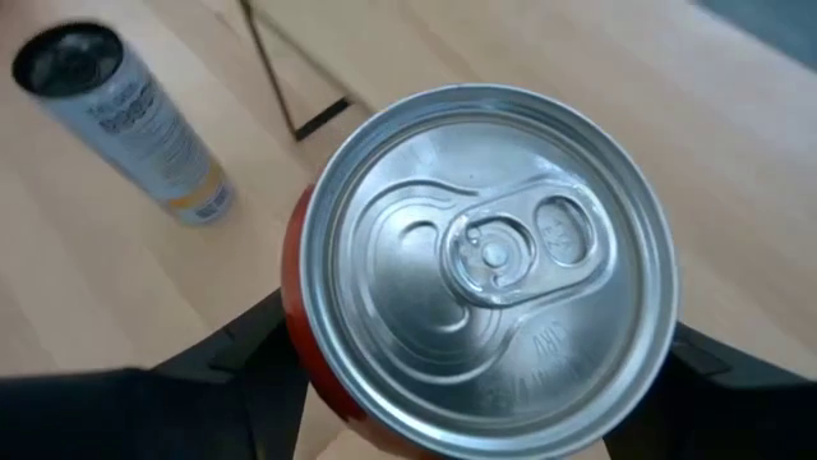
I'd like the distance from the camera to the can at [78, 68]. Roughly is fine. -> 215 millimetres.
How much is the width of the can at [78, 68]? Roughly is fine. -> About 52 millimetres.
